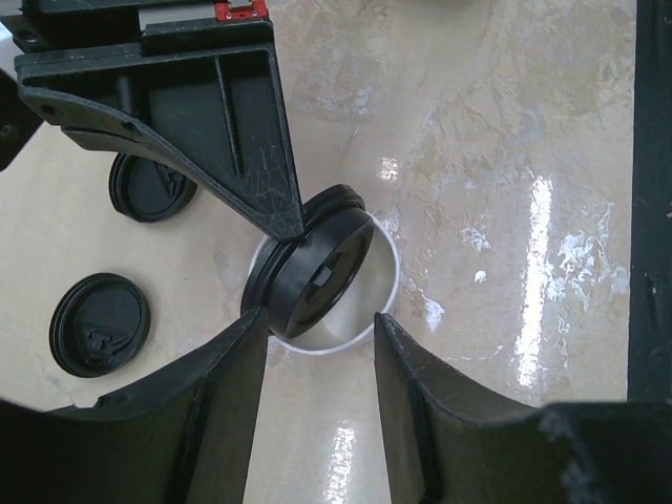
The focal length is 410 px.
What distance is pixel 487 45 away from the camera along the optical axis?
368 millimetres

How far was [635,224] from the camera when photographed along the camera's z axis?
0.31m

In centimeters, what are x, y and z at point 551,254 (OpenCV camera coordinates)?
(16.3, -0.1, 31.8)

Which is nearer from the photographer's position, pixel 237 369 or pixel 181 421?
pixel 181 421

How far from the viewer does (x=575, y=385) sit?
11.56 inches

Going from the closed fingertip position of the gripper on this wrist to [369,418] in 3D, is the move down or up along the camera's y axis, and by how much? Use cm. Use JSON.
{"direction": "down", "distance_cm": 10.1}

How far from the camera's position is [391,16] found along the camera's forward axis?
39.3 centimetres

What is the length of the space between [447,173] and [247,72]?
0.22m

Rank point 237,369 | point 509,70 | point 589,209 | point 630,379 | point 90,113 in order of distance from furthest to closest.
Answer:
point 509,70
point 589,209
point 630,379
point 90,113
point 237,369

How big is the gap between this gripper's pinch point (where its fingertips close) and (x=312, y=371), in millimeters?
195

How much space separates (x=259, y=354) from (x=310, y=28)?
380 millimetres

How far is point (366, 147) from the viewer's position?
367mm

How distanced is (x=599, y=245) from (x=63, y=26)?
35.3 cm

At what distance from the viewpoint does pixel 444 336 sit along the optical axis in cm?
31.8

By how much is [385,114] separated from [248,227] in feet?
0.53

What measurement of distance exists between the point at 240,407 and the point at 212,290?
0.27 metres

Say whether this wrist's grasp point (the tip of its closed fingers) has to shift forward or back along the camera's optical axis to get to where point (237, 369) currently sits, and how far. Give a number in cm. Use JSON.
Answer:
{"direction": "back", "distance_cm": 4.6}

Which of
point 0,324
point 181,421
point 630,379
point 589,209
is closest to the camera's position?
point 181,421

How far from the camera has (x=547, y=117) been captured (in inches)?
13.51

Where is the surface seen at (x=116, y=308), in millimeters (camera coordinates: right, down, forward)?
(-207, 48, 370)

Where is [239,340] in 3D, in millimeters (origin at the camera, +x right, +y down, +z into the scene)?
(-28, 23, 110)

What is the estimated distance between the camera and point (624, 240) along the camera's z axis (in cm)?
31.0

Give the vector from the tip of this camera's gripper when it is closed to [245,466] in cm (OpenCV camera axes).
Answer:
(-1.9, 3.4, -3.6)

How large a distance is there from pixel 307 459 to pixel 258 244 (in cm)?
18.1

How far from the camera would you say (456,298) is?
323 millimetres

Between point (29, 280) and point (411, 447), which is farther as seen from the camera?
point (29, 280)

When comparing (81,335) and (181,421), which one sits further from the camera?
(81,335)
